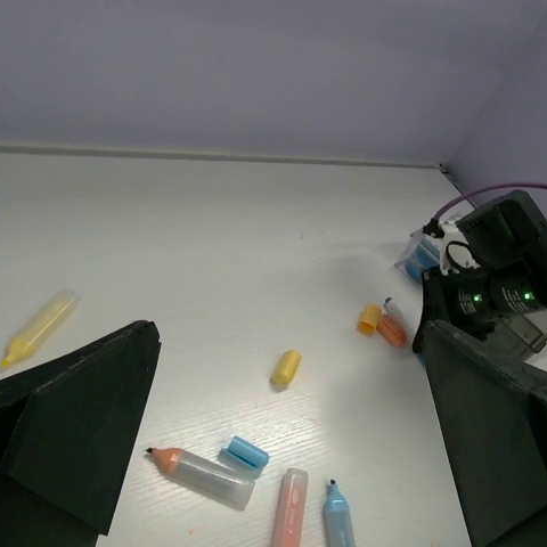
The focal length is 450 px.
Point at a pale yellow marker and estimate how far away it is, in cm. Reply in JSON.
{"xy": [35, 333], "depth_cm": 43.0}
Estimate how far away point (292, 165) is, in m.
0.815
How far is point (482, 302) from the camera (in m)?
0.477
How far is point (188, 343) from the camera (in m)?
0.493
